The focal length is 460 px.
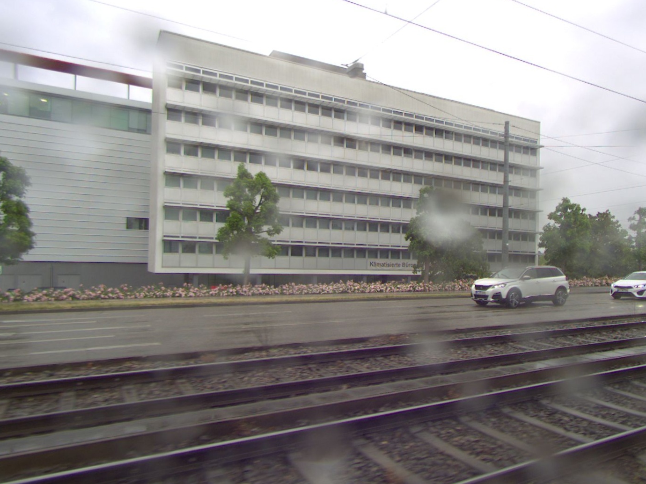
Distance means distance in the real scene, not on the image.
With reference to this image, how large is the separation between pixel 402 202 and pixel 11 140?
4961cm

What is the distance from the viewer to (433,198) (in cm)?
3057

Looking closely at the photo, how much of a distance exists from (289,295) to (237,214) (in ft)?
20.2

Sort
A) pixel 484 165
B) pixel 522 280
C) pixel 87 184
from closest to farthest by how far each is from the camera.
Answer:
pixel 522 280 → pixel 87 184 → pixel 484 165

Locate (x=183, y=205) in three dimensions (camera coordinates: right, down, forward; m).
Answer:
(-15.03, -3.77, 51.04)

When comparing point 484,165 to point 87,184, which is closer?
point 87,184

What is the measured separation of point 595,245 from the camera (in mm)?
55502

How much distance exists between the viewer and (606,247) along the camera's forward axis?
5642cm

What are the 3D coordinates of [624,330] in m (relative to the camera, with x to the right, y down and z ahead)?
(7.14, 2.02, 10.45)

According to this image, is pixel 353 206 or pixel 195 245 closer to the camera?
pixel 195 245

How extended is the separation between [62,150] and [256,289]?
48.6 m

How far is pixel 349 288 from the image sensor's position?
2304cm

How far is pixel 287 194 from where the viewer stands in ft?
184

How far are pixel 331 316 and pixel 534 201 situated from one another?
7175 cm

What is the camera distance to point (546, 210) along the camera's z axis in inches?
1406

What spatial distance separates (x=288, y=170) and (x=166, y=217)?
14.9 meters

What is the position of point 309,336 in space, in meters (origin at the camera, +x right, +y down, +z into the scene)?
(-0.25, 1.76, 8.94)

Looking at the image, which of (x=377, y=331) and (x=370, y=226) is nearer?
(x=377, y=331)

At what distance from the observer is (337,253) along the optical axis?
194 feet

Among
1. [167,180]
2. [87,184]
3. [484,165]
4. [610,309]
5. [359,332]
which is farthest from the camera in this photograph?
[484,165]

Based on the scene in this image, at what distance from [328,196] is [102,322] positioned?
47532mm

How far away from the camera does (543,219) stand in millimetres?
35026

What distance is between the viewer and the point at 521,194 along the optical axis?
73.6 m
